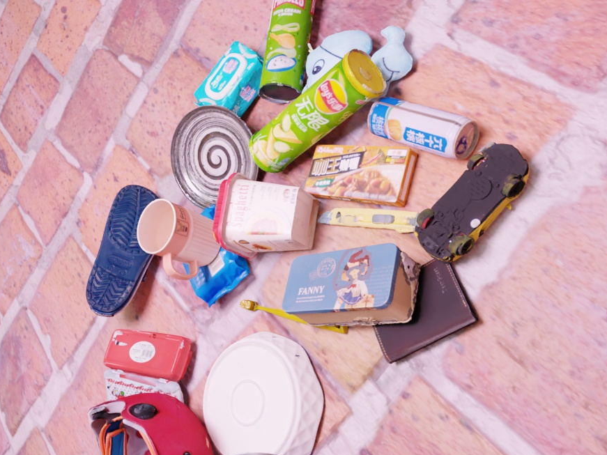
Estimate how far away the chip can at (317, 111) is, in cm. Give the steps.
Edge pixels: (254, 160), (376, 65)
Actual size parallel to the image plane ~ 22.2 cm
Size in pixels = sqrt((376 - 254)**2 + (160 - 65)**2) = 155 px
Focal length ~ 640 px
Depth = focal length * actual size / size in pixels = 640 * 22.2 / 155 = 91.7 cm
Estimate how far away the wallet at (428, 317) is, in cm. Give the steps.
Edge pixels: (374, 330), (461, 286)
Actual size parallel to the image plane ~ 12.0 cm
Size in pixels = sqrt((461 - 374)**2 + (330 - 286)**2) = 97 px
Depth = focal length * actual size / size in pixels = 640 * 12.0 / 97 = 79.2 cm
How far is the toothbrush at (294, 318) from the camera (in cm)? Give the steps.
Edge pixels: (240, 303), (348, 330)
Actual size parallel to the image plane ~ 16.0 cm
Size in pixels = sqrt((348 - 240)**2 + (330 - 303)**2) = 111 px
Depth = focal length * actual size / size in pixels = 640 * 16.0 / 111 = 92.3 cm
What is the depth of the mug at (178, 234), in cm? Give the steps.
Edge pixels: (138, 221), (214, 259)
Actual size parallel to the image plane ~ 12.9 cm
Size in pixels = sqrt((214 - 138)**2 + (259 - 221)**2) = 85 px
Depth = focal length * actual size / size in pixels = 640 * 12.9 / 85 = 97.1 cm
